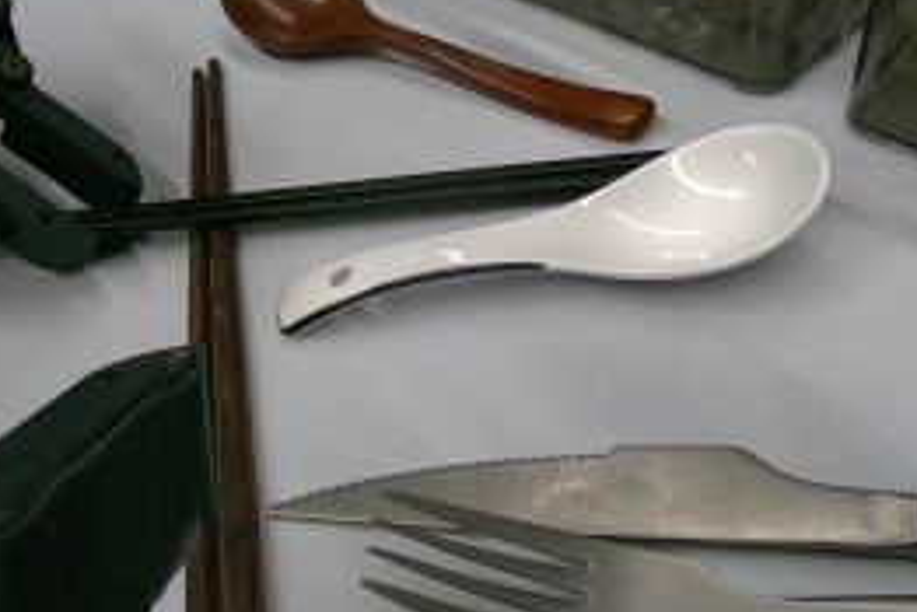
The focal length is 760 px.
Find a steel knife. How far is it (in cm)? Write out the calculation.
Location: (624, 487)
Edge pixels: (603, 536), (606, 452)
Size in pixels = sqrt((606 - 603)^2 + (536 - 452)^2) = 84 px
Actual size: about 1.7 cm
Distance from the camera = focal length * actual size / size in pixels = 760 * 1.7 / 84 = 15.4 cm
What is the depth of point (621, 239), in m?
0.180
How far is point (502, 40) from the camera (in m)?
0.266
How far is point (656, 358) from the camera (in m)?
0.168
